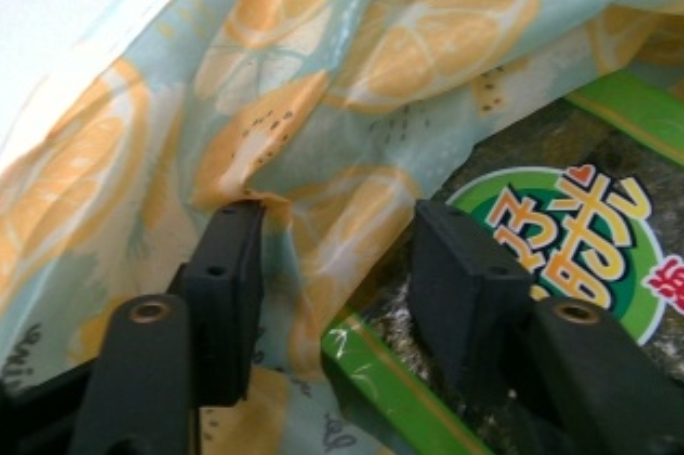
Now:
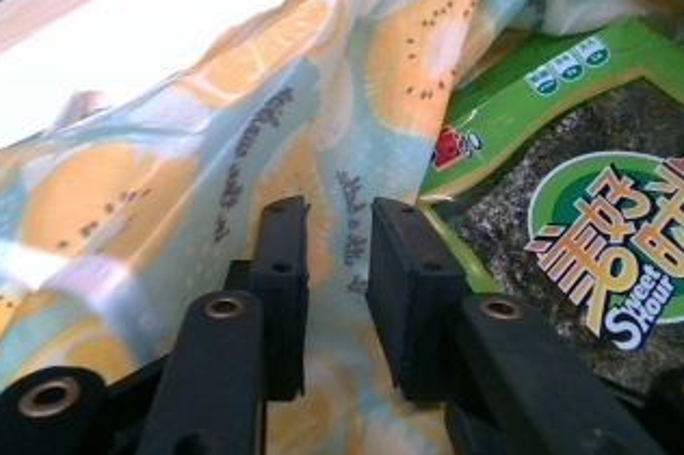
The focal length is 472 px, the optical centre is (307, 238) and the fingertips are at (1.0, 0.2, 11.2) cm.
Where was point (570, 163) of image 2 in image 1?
[466, 189]
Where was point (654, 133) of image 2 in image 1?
[550, 140]
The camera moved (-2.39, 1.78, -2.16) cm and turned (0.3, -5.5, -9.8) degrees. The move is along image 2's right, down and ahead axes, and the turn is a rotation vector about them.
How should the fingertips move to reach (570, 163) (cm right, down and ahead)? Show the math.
Same point in image 1: (466, 189)
Lens distortion: small
Corrected for the turn = (466, 189) rotated by (-0.3, 5.5, 9.8) degrees = (524, 222)
Parallax in y = 222 − 163 = 59 px
Pixels from centre = 222 − 238 = -16 px
Depth = (focal length × move down − pixels from centre × move ahead) / parallax = (472 × 1.78 − (-16) × (-2.16)) / 59 = (840.16 − 34.56) / 59 = 805.6 / 59 = 13.7 cm
Right of the camera = (x − centre x) × depth / focal length = (570 − 307) × 13.7 / 472 = 7.6 cm
Down from the camera = (y − centre y) × depth / focal length = (163 − 238) × 13.7 / 472 = -2.2 cm
From the fingertips = (right, down, depth) − fingertips = (7.6, -2.2, 13.7) − (1.0, 0.2, 11.2) = (6.6, -2.4, 2.5) cm
Between the fingers? no
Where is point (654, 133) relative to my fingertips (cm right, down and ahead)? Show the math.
Same point in image 1: (550, 140)
Lens distortion: small
Corrected for the turn = (550, 140) rotated by (-0.3, 5.5, 9.8) degrees = (624, 186)
Parallax in y = 186 − 133 = 53 px
Pixels from centre = 186 − 238 = -52 px
Depth = (focal length × move down − pixels from centre × move ahead) / parallax = (472 × 1.78 − (-52) × (-2.16)) / 53 = (840.16 − 112.32) / 53 = 727.84 / 53 = 13.7 cm
Right of the camera = (x − centre x) × depth / focal length = (654 − 307) × 13.7 / 472 = 10.1 cm
Down from the camera = (y − centre y) × depth / focal length = (133 − 238) × 13.7 / 472 = -3.0 cm
From the fingertips = (right, down, depth) − fingertips = (10.1, -3.0, 13.7) − (1.0, 0.2, 11.2) = (9.1, -3.2, 2.5) cm
Between the fingers? no
